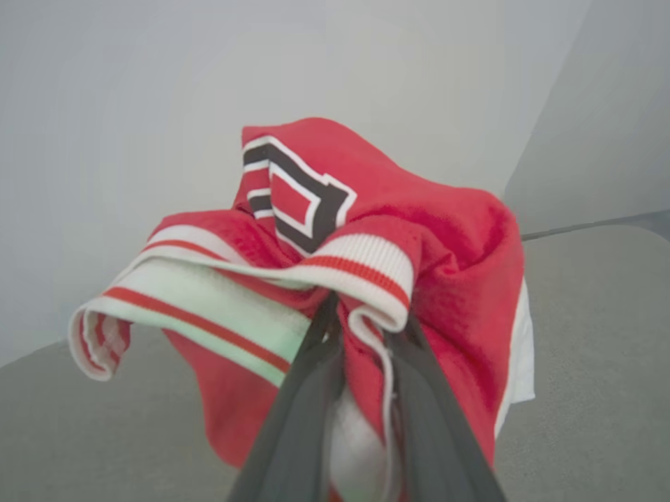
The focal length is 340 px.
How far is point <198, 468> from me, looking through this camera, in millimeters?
329 millimeters

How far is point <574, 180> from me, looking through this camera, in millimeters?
717 millimeters

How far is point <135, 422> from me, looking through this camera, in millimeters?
361 millimeters

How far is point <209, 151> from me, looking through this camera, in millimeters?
476 millimeters

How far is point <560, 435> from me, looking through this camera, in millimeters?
347 millimeters

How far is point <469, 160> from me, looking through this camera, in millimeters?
572 millimeters

